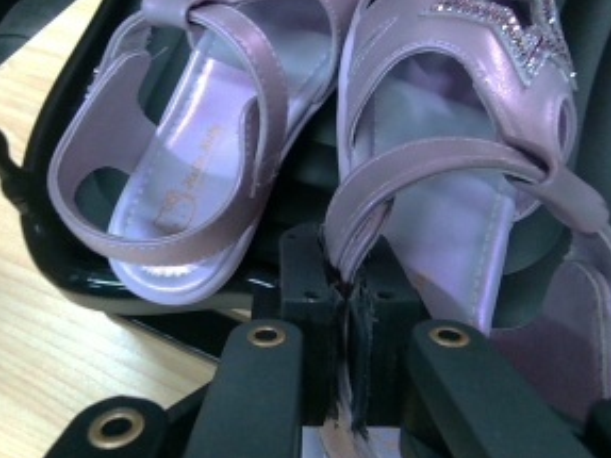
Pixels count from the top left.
is point (103, 380) behind point (471, 190) depth-wise
(yes/no) Answer: yes
is point (578, 37) behind point (390, 365) depth-wise
(yes/no) Answer: yes
is point (262, 11) behind point (81, 186) depth-wise
(yes/no) Answer: no
Distance of point (314, 33) from the lens? Tell me briefly. Answer: The depth is 0.180 m.
Estimate the distance that separates point (262, 11) and point (471, 190). Tell me briefly. Answer: About 0.105 m apart.
